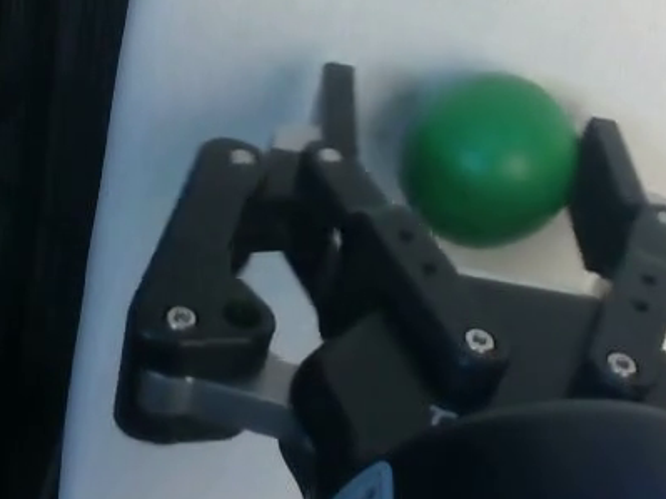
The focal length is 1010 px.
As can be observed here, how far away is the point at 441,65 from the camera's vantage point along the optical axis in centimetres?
26.6

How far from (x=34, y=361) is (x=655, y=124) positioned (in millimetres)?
1084

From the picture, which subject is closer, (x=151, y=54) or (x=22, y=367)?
(x=151, y=54)

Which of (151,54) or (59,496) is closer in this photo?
(151,54)

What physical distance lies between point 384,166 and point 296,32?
4.4cm

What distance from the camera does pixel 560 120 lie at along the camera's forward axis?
239 millimetres

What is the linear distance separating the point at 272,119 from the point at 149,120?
0.04m

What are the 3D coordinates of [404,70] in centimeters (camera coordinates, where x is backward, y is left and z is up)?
(-26.8, -1.9, 4.7)

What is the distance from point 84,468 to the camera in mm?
360

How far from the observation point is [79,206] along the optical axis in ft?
3.69

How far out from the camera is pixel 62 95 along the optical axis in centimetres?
105.8

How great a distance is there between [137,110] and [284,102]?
4.2cm

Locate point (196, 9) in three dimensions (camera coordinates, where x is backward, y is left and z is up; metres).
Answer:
(-0.265, 0.035, 0.062)

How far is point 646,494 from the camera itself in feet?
0.36

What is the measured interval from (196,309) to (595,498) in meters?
0.07

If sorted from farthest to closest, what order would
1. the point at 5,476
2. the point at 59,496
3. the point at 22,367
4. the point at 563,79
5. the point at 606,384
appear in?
1. the point at 5,476
2. the point at 22,367
3. the point at 59,496
4. the point at 563,79
5. the point at 606,384

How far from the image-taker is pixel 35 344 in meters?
1.23

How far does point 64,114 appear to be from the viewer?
106.8 cm

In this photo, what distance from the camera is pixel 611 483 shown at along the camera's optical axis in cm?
11.1

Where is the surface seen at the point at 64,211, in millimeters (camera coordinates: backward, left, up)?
(-1128, 297, 42)

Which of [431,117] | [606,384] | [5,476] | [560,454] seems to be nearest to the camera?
[560,454]

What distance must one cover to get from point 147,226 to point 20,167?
2.800ft

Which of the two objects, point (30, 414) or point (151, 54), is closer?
point (151, 54)
